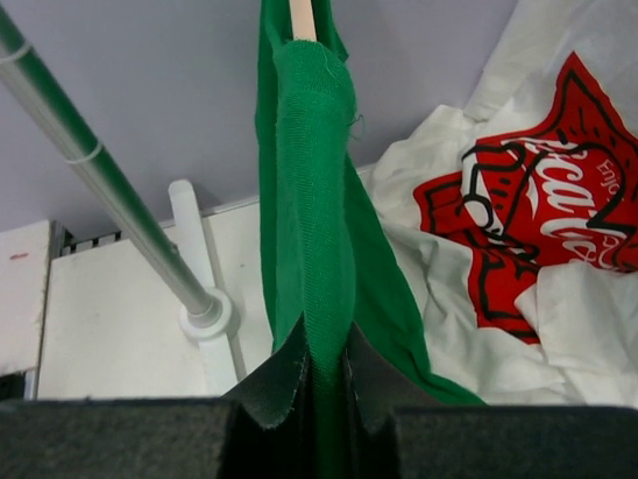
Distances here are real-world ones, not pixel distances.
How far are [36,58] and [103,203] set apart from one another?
96 millimetres

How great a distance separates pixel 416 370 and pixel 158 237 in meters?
0.237

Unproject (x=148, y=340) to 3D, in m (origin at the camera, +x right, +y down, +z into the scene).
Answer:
(-0.181, 0.107, 0.486)

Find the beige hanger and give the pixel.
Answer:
(297,2)

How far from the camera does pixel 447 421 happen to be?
3.2cm

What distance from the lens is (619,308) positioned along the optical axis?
13.17 inches

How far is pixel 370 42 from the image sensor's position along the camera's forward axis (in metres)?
0.476

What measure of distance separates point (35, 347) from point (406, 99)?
1.641ft

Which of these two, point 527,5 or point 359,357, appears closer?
point 359,357

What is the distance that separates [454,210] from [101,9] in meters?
0.365

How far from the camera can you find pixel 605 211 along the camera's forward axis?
37.9cm

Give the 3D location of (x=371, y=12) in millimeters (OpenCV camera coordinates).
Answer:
(52, -221, 450)

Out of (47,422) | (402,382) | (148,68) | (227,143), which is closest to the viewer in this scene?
(47,422)

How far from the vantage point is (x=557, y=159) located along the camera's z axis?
1.340ft

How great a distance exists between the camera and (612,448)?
1.20 inches

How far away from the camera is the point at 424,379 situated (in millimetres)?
401

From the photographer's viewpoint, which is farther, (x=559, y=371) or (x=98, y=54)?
(x=98, y=54)

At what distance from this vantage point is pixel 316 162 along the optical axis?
4.65 inches
